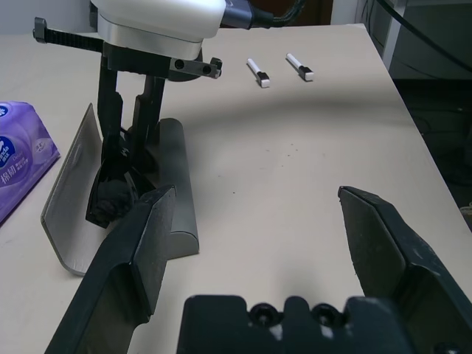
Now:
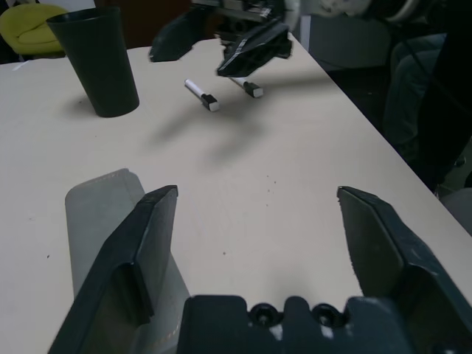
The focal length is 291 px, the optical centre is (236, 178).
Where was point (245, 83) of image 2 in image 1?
[301, 67]
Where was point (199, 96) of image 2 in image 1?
[255, 73]
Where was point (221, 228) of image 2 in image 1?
[237, 178]
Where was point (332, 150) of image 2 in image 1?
[360, 136]
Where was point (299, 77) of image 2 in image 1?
[356, 69]
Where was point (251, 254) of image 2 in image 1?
[255, 201]
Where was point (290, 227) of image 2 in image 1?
[295, 188]
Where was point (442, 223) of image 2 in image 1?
[440, 212]
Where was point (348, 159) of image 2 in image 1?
[372, 145]
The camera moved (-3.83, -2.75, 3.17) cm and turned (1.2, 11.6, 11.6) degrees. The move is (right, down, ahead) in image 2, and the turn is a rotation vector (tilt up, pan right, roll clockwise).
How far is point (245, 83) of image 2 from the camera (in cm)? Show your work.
In image 1: (301, 67)
Lens distortion: small
With the camera's turn undone = (301, 67) rotated by (-1.2, -11.6, -11.6) degrees = (219, 71)
Disparity in x = 219 − 245 = -26 px
Pixels from centre = 219 − 236 = -17 px
Depth = (focal length × move right − pixels from centre × move ahead) / disparity = (291 × (-3.83) − (-17) × 3.17) / (-26) = (-1114.53 − (-53.89)) / (-26) = -1060.64 / (-26) = 40.8 cm
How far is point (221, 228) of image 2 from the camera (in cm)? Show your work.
In image 1: (237, 178)
Lens distortion: small
With the camera's turn undone = (237, 178) rotated by (-1.2, -11.6, -11.6) degrees = (178, 190)
Disparity in x = 178 − 221 = -43 px
Pixels from centre = 178 − 236 = -58 px
Depth = (focal length × move right − pixels from centre × move ahead) / disparity = (291 × (-3.83) − (-58) × 3.17) / (-43) = (-1114.53 − (-183.86)) / (-43) = -930.67 / (-43) = 21.6 cm
